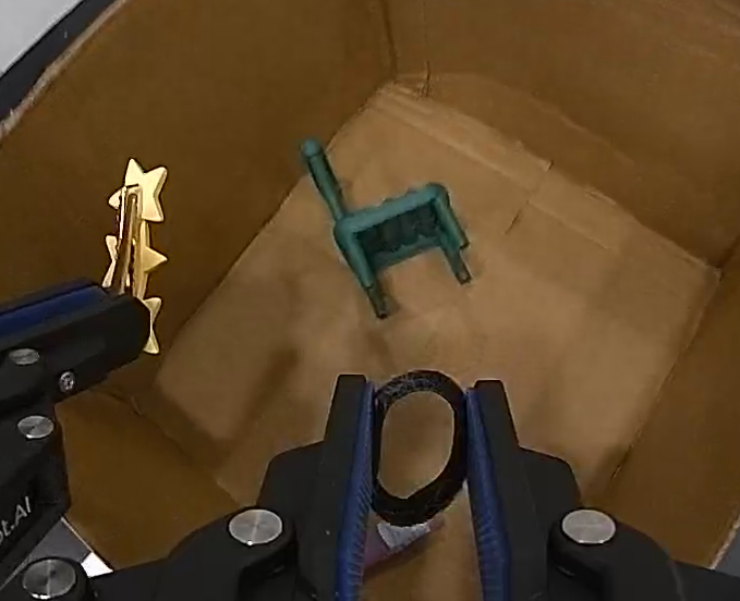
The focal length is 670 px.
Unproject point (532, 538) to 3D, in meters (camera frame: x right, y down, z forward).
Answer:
(0.020, 0.031, 0.081)

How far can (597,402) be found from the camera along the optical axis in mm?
356

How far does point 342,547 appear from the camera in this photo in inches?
3.22

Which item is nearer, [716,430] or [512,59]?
[716,430]

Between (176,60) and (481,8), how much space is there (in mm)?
164

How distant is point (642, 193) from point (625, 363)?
10.1 cm

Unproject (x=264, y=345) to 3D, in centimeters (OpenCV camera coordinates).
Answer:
(-6.2, 2.7, 39.3)

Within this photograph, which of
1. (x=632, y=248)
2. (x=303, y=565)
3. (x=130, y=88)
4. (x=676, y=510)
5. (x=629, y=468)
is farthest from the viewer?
(x=632, y=248)

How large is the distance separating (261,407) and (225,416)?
22 mm

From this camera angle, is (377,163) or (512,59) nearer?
(512,59)

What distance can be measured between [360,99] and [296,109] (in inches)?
2.66

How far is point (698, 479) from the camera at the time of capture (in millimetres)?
201

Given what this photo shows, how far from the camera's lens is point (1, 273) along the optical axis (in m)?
0.249

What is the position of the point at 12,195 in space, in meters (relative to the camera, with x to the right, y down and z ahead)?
(-0.143, -0.038, 0.238)

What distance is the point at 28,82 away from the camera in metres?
0.487

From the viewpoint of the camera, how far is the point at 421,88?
436mm

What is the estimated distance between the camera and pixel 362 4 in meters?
0.365

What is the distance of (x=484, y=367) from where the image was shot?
372 mm

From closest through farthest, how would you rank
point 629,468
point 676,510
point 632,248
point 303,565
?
point 303,565 → point 676,510 → point 629,468 → point 632,248

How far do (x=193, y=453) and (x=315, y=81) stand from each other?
229 millimetres

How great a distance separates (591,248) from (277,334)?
0.195m

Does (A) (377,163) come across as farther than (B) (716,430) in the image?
Yes

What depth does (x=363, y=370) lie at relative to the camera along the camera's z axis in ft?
1.245
